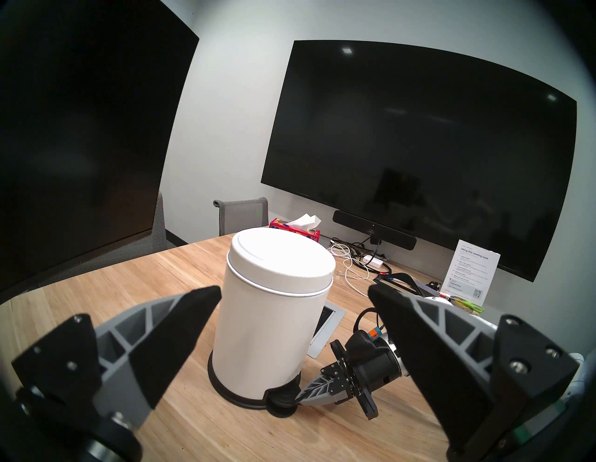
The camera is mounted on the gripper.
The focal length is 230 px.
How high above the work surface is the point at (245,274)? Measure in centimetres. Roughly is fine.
24 cm.
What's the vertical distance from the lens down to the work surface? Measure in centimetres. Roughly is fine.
40 cm.
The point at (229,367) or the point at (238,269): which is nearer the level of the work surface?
The point at (229,367).
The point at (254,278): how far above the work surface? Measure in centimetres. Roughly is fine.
25 cm.
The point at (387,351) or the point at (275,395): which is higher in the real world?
The point at (387,351).
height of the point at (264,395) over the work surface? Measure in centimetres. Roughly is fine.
3 cm.
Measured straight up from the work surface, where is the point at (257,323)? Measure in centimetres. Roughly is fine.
18 cm.
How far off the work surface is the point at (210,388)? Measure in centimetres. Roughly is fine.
0 cm.
